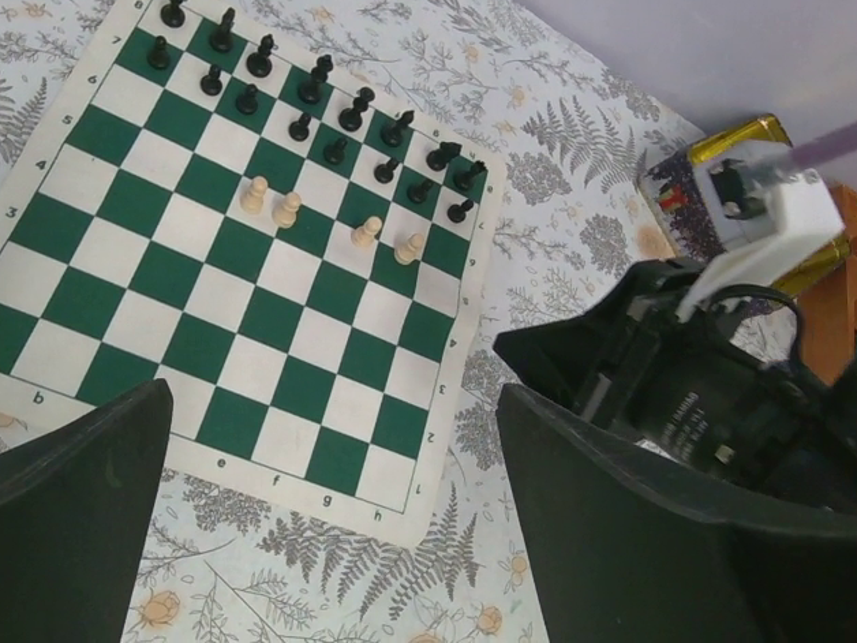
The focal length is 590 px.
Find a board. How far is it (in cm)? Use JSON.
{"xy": [123, 284], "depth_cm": 36.9}
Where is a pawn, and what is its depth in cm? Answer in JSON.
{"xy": [288, 209], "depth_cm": 40.3}
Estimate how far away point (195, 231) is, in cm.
39.5
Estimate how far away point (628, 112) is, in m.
0.60
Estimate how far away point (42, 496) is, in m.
0.08
